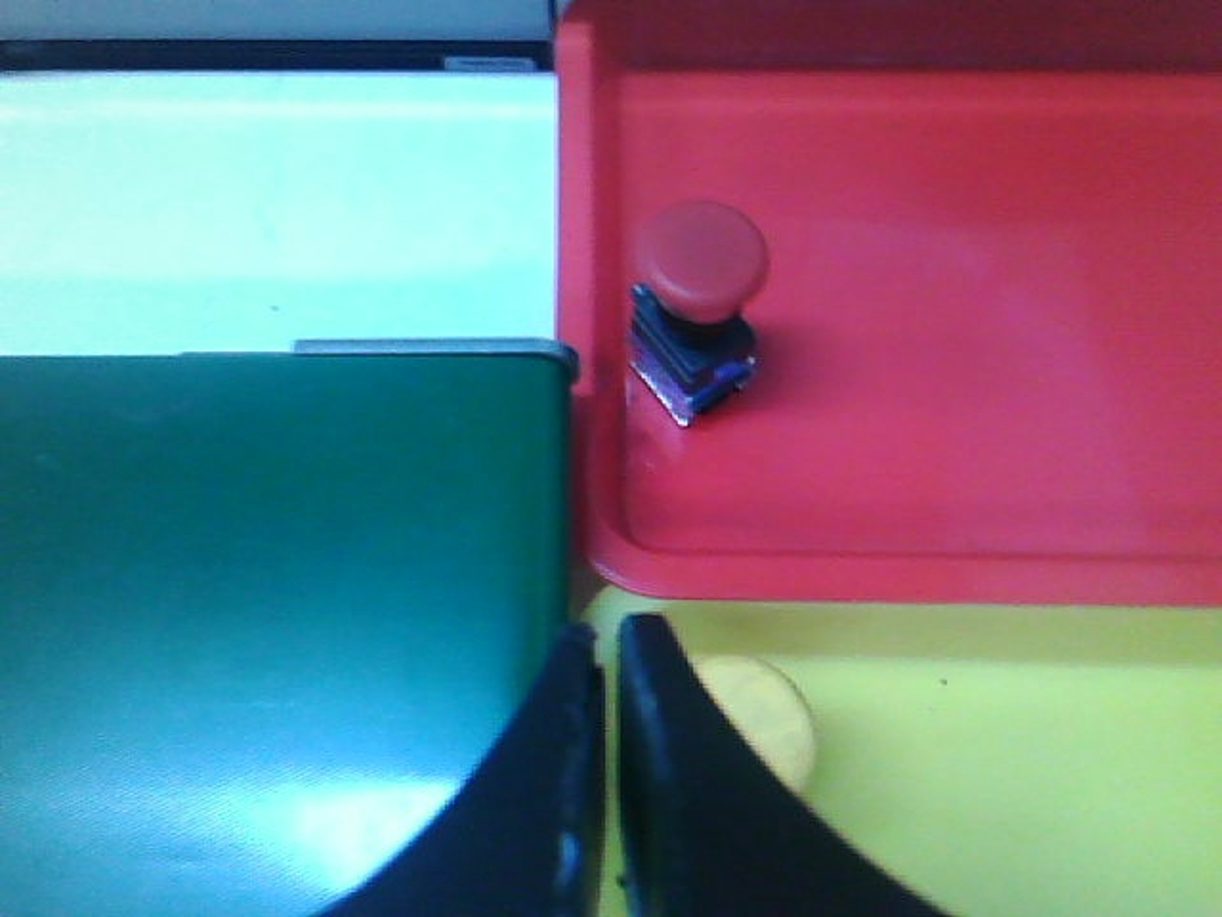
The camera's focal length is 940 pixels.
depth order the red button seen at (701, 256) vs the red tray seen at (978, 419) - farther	the red tray
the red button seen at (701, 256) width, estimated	37 millimetres
